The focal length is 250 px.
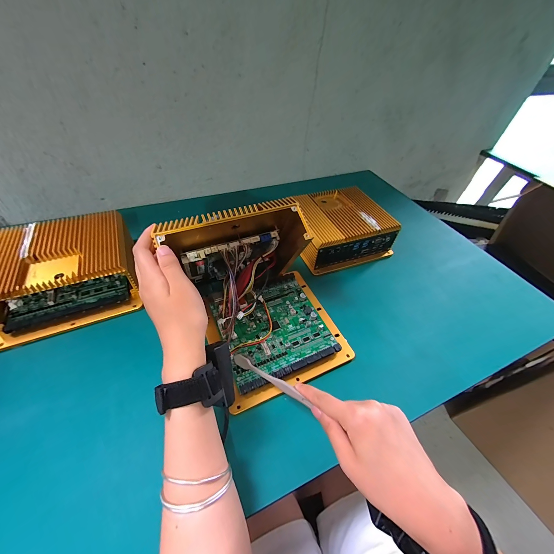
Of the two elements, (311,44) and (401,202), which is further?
(401,202)

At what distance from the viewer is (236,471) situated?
10.43 inches

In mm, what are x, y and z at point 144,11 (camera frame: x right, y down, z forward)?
(-203, -408, 381)

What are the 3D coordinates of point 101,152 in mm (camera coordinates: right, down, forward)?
(-345, -245, 488)

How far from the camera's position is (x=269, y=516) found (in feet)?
1.417

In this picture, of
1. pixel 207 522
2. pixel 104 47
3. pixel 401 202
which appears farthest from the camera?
pixel 401 202

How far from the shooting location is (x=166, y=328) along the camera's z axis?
0.238 meters

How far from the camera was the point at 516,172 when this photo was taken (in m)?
0.915

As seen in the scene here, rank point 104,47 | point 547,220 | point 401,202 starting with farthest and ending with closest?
point 547,220
point 401,202
point 104,47

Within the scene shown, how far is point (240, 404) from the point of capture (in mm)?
303

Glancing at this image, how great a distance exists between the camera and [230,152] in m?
0.585

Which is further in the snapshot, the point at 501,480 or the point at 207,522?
the point at 501,480

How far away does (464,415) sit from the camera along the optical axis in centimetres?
89.9

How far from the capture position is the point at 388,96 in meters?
0.659

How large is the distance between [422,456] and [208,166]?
2.066 feet

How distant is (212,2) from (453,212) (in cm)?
87.9

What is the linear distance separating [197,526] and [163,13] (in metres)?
0.653

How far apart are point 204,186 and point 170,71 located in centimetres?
22.4

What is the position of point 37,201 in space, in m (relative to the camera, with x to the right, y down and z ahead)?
(-0.483, -0.152, 0.499)

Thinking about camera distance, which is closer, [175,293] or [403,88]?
[175,293]

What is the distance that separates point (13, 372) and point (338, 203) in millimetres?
579

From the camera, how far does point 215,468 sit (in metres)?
0.219

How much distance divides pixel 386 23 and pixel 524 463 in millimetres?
1269
